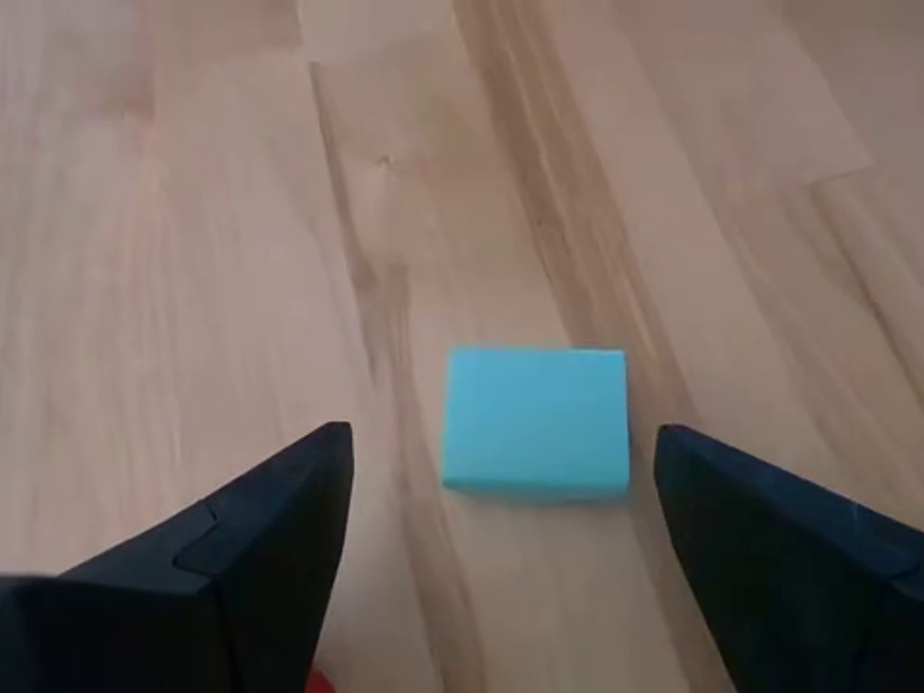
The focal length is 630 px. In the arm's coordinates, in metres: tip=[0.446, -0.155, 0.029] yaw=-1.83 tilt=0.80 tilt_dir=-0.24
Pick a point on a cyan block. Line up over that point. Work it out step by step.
Cyan block: at (538, 418)
Going straight down, the gripper lands at: (503, 477)
Offset right in the image ~ 0.007 m
Offset up in the image ~ 0.011 m
Image right, in the arm's axes = (cos(yaw), sin(yaw)) = (cos(-1.83), sin(-1.83)) = (-0.256, -0.967)
Image up, in the arm's axes = (-sin(yaw), cos(yaw)) = (0.967, -0.256)
Move = offset right * image right + offset up * image up = 0.007 * (-0.256, -0.967) + 0.011 * (0.967, -0.256) = (0.009, -0.010) m
New position = tip + move = (0.446, -0.155) + (0.009, -0.010) = (0.455, -0.165) m
Distance to move = sqrt(0.009**2 + (-0.010)**2) = 0.013 m
Lined up before moving (within 0.02 m)? 0.013 < 0.02, so yes
